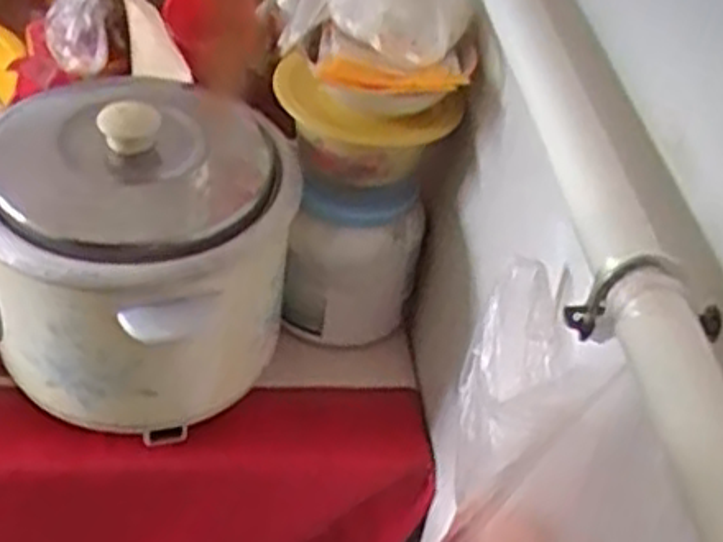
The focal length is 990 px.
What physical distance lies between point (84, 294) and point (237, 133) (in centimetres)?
18.3

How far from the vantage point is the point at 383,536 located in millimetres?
815

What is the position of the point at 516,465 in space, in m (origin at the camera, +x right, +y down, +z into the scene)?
(0.086, 0.107, 0.544)

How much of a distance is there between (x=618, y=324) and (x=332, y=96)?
0.37 metres

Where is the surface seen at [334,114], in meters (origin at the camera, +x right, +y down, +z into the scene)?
(-0.020, -0.114, 0.716)

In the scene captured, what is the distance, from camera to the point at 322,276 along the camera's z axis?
797mm

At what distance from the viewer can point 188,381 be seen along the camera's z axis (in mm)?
718

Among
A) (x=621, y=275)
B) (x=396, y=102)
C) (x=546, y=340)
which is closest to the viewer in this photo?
(x=621, y=275)

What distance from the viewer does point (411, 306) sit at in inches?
33.29

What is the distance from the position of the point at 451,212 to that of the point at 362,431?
20.0cm

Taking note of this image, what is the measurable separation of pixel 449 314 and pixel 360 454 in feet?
0.47

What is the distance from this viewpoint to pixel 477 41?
0.66 m

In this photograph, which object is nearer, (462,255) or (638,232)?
(638,232)

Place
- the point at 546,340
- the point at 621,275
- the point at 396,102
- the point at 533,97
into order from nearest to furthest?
the point at 621,275, the point at 533,97, the point at 546,340, the point at 396,102

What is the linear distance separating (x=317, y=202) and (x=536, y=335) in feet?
0.80

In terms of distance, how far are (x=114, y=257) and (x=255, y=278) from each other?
104 millimetres

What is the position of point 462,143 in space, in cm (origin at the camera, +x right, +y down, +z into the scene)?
(7.5, -9.4, 72.7)

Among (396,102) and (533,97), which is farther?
(396,102)

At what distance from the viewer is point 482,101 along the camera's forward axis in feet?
2.21

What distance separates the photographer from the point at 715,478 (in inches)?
14.04

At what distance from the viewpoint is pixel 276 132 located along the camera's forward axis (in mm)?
737

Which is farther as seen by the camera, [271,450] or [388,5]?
[271,450]

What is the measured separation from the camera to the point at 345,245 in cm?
77.4
